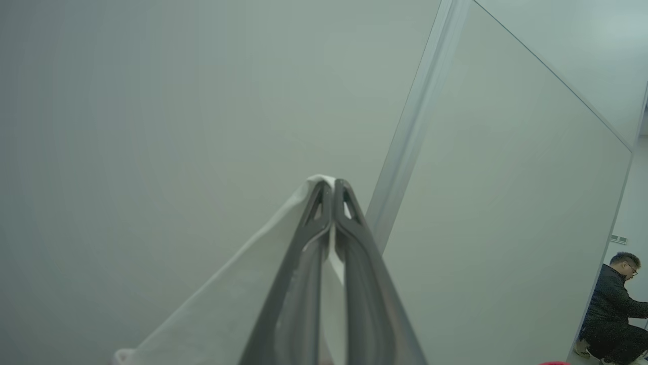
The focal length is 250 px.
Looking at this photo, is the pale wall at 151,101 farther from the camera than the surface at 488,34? Nope.
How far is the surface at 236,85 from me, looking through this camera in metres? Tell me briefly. That's 0.350 m.
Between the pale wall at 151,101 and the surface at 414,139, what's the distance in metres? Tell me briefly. Around 0.413 m, point to point.
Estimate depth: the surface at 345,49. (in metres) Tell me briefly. It's 0.385 m away.
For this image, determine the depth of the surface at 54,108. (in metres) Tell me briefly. The camera is 0.296 m from the surface at 54,108.
